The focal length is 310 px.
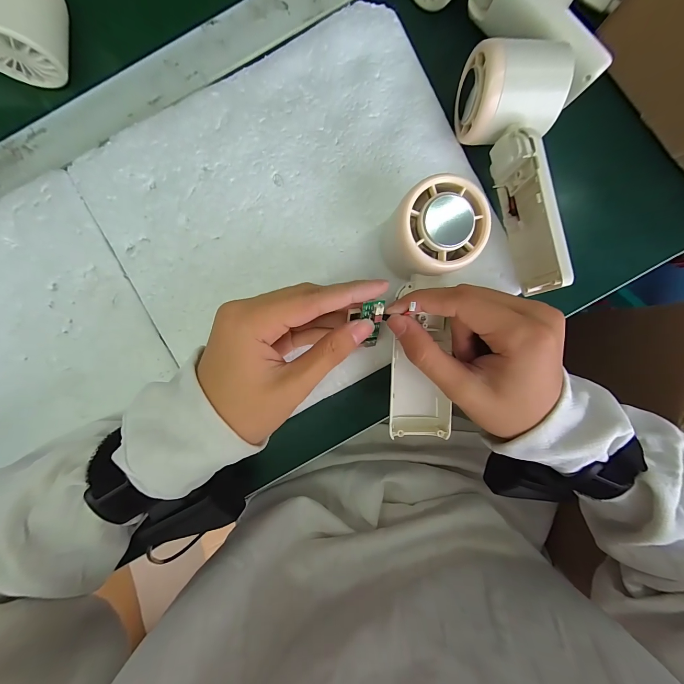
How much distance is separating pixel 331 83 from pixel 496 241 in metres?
0.17

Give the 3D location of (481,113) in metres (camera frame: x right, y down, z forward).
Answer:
(0.091, -0.150, 0.200)

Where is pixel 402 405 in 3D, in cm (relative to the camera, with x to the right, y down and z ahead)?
(4.3, 4.4, 21.5)

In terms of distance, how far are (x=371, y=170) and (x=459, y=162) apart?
6.9 cm

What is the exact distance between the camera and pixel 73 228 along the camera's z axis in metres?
0.23

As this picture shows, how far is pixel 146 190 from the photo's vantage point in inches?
9.12

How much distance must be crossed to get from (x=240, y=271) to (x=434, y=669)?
0.28 metres

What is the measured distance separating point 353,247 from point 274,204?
2.68 inches

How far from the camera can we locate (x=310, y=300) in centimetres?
17.3

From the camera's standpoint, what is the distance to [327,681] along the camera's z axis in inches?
6.33

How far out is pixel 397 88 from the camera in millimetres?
229

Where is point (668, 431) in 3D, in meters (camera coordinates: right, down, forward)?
(0.235, 0.064, 0.220)

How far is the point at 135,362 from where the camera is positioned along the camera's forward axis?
0.23 metres

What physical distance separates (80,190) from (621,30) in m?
0.40

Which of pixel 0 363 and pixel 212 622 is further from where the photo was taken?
pixel 0 363

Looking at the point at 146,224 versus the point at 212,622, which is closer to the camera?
the point at 212,622

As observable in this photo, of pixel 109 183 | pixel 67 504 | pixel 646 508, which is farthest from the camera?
pixel 109 183

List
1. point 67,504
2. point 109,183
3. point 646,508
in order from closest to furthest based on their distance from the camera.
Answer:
1. point 67,504
2. point 646,508
3. point 109,183

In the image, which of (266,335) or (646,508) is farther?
(646,508)

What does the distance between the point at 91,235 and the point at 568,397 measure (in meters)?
0.35

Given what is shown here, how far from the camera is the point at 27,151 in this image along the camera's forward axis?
0.24 m

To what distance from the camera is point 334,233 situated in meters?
0.23

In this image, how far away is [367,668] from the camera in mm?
169
